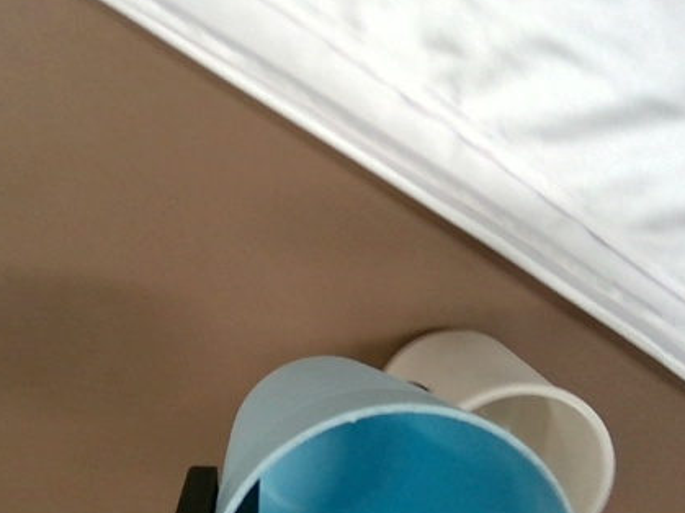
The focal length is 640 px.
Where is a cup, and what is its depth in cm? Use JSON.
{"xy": [465, 366], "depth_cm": 29.5}
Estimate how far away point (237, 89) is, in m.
0.31
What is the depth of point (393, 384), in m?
0.17
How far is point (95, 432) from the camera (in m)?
0.35
